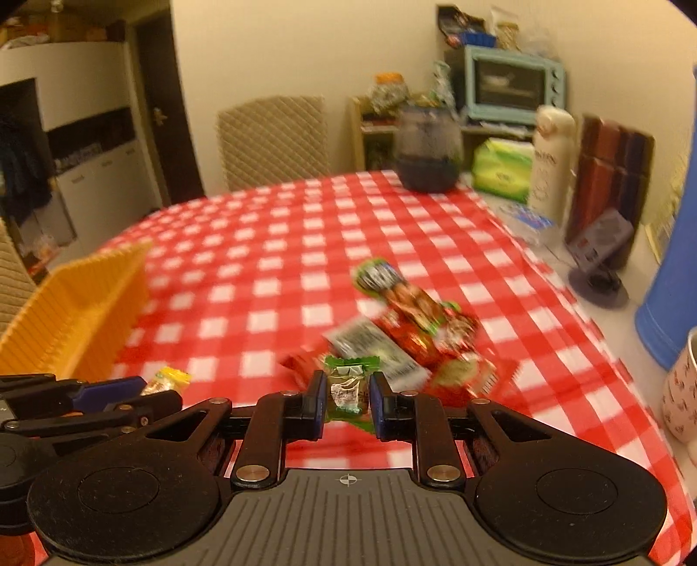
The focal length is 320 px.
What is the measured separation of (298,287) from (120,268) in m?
0.25

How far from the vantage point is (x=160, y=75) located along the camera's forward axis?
2214 mm

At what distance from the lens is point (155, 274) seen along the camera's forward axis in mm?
423

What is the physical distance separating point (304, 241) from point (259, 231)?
0.307 feet

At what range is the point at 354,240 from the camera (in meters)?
0.44

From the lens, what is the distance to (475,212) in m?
0.47

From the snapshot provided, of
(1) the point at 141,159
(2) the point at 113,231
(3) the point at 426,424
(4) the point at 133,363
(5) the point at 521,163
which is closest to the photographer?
(3) the point at 426,424

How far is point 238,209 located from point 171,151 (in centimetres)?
293.4

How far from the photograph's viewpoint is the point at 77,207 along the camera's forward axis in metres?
1.70

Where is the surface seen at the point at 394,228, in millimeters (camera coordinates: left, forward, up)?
(-68, 458, 103)

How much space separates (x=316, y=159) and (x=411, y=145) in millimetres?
748

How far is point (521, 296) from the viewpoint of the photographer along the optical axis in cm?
31.2

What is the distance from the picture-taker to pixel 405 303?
0.971 ft

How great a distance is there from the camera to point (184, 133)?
2.59 meters

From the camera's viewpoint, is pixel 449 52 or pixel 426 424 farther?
pixel 449 52

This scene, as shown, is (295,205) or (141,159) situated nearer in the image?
(295,205)

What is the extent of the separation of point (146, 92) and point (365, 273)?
346.8 centimetres

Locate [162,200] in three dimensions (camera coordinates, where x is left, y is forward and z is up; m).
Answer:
(1.920, 2.873, 1.040)

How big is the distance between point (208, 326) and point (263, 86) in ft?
4.27

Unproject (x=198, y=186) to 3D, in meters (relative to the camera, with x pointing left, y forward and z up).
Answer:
(1.518, 2.940, 1.172)

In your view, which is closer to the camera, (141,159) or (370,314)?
(370,314)

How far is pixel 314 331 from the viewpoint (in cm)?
30.3

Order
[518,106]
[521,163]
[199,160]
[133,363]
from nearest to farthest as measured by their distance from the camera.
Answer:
[133,363] → [521,163] → [518,106] → [199,160]
